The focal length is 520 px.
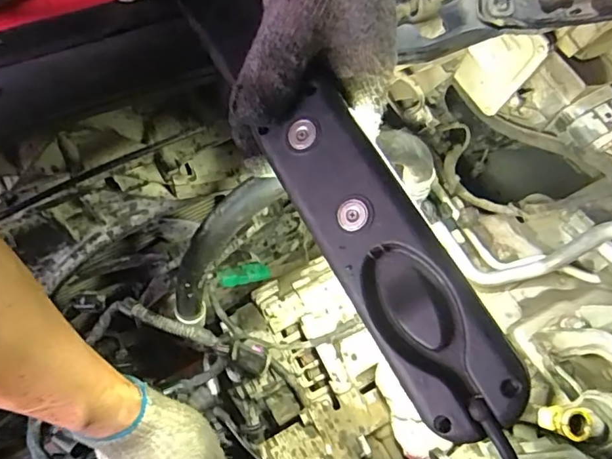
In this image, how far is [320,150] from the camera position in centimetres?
25.4

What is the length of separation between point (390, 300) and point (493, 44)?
30.1cm

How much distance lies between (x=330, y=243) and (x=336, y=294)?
0.253 meters

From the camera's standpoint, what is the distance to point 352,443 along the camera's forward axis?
45.1 cm

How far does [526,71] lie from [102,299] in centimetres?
44.4

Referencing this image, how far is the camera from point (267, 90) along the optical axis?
0.811ft

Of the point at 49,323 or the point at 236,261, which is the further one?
the point at 236,261

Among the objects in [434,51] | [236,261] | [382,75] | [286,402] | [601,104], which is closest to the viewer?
[382,75]

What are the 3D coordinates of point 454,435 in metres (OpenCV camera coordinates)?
(0.062, 0.085, 0.212)

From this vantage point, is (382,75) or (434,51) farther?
(434,51)

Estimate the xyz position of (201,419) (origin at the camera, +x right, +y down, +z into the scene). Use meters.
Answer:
(-0.084, 0.154, 0.412)

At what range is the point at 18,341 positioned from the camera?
11.04 inches

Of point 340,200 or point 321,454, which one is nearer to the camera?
point 340,200

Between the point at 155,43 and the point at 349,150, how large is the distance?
173 millimetres

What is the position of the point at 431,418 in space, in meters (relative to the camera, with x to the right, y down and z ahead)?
(0.053, 0.080, 0.216)

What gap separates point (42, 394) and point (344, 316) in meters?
0.256

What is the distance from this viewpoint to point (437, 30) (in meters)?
0.396

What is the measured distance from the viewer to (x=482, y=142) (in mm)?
872

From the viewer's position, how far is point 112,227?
0.445 m

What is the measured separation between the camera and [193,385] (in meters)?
0.526

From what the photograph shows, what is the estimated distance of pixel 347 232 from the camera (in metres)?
0.241

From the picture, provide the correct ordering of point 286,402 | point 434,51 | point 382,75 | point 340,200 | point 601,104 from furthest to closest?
point 286,402 > point 601,104 > point 434,51 > point 382,75 > point 340,200

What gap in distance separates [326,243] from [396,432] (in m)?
0.264
